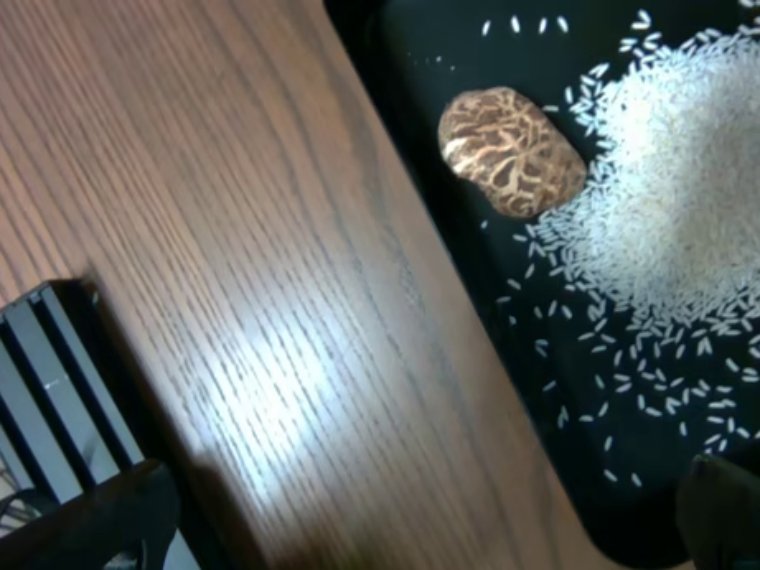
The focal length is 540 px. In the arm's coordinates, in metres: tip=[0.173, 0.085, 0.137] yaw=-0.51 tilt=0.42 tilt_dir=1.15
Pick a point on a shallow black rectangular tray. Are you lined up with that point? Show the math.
Shallow black rectangular tray: pixel (422, 58)
Going straight down, the gripper lands at: (440, 359)
Error right in the image ≈ -0.009 m
Error up in the image ≈ 0.135 m
Image right, in the arm's axes = (cos(yaw), sin(yaw)) = (cos(-0.51), sin(-0.51)) = (0.873, -0.488)
Image up, in the arm's axes = (-sin(yaw), cos(yaw)) = (0.488, 0.873)
Move = error right × image right + error up × image up = -0.009 × (0.873, -0.488) + 0.135 × (0.488, 0.873) = (0.058, 0.122) m
New position = tip + move = (0.173, 0.085) + (0.058, 0.122) = (0.231, 0.207) m
Length of the move = √(0.058² + 0.122²) = 0.135 m
Lined up (within 0.02 m)? 0.135 ≥ 0.02, so no
